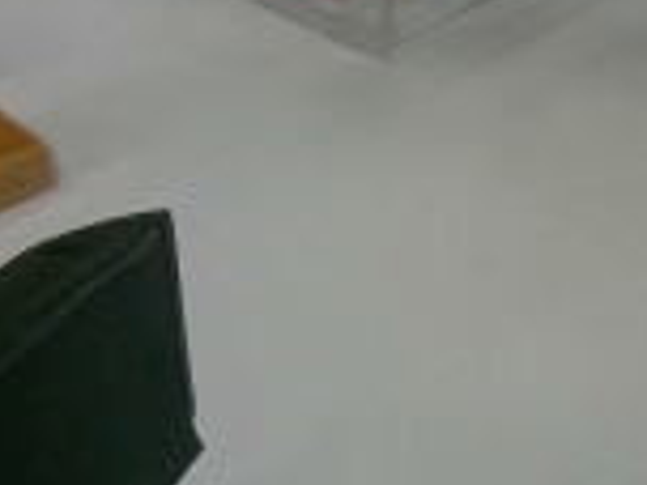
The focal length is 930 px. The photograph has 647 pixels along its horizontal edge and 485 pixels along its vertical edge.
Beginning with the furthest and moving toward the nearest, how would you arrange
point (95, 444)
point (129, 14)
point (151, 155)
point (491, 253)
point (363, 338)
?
point (129, 14)
point (151, 155)
point (491, 253)
point (363, 338)
point (95, 444)

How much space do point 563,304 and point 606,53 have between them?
0.513ft

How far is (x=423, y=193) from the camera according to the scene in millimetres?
292

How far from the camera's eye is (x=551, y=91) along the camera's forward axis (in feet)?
1.117

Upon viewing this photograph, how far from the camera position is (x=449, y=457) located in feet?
0.701

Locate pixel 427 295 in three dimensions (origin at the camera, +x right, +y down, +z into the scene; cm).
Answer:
(2.9, 1.5, 25.6)

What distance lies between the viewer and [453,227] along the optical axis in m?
0.279

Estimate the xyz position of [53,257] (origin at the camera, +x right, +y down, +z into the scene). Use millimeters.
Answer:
(-22, 1, 86)

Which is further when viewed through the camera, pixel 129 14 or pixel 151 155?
pixel 129 14

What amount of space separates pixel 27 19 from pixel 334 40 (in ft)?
0.371

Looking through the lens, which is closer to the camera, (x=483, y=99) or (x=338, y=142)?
(x=338, y=142)

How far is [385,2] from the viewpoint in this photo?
0.351 meters

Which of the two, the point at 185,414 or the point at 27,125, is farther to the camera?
the point at 27,125

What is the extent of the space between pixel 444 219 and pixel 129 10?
17.5 cm

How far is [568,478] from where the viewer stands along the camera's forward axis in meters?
0.207

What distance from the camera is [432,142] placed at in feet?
1.034

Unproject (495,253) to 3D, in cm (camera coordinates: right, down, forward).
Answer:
(5.0, 0.3, 26.9)

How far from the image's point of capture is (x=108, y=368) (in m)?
0.082

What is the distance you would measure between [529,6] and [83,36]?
0.592ft

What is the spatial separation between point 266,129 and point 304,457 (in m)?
0.137

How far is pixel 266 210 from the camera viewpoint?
11.32 inches

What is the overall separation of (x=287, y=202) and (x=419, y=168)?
0.045m

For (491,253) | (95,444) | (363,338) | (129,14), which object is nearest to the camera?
(95,444)
